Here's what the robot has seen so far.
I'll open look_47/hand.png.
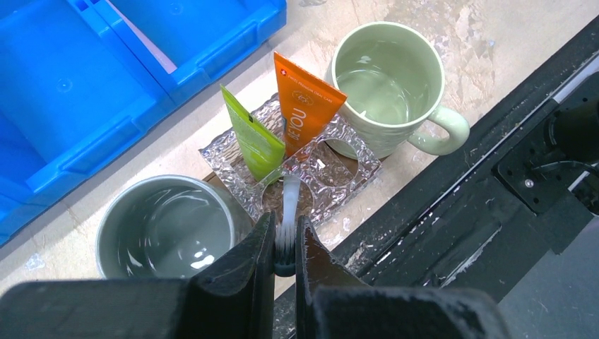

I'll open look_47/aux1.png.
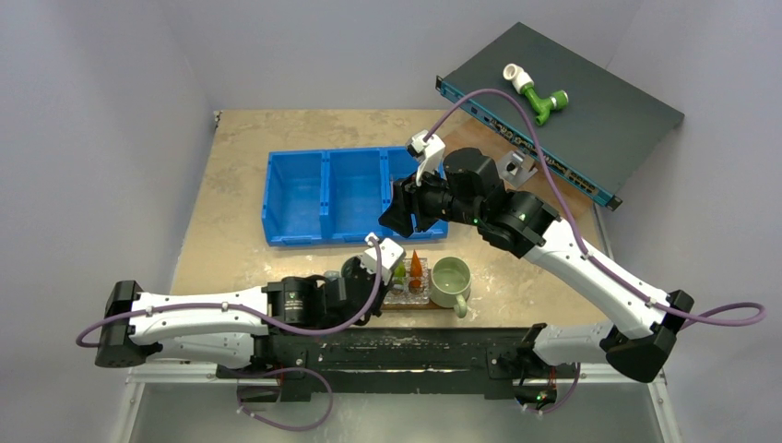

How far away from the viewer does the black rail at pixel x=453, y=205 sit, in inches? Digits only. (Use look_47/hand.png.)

13.2

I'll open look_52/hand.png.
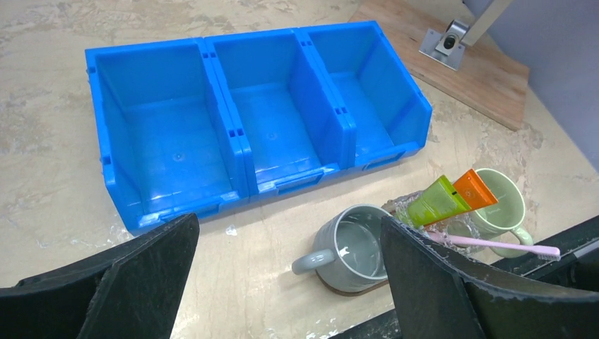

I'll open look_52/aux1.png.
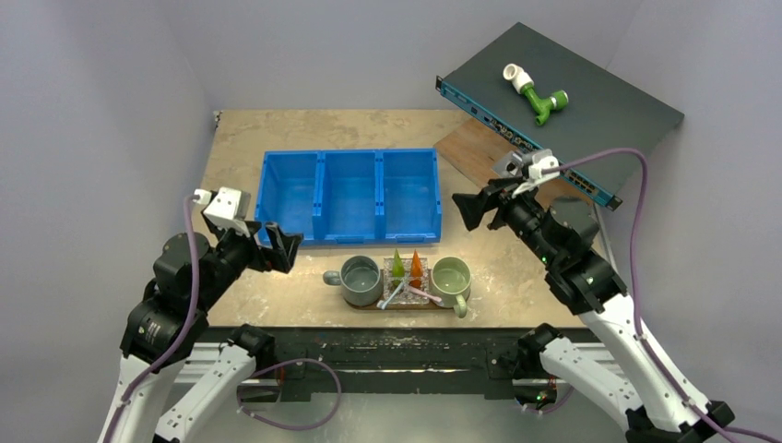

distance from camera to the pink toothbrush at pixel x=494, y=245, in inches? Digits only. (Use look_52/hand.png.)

14.4

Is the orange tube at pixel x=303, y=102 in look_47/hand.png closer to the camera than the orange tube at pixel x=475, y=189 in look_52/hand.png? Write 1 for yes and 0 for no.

1

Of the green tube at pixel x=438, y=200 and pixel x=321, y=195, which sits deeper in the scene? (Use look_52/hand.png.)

pixel x=321, y=195

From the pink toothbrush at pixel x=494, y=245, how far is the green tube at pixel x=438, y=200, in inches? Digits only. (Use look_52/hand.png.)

3.7

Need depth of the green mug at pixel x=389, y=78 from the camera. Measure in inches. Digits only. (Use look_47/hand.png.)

12.2

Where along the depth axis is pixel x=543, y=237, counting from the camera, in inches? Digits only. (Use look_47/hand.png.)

12.9

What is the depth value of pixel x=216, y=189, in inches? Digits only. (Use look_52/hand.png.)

18.1

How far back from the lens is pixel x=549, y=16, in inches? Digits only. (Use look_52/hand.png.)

27.6

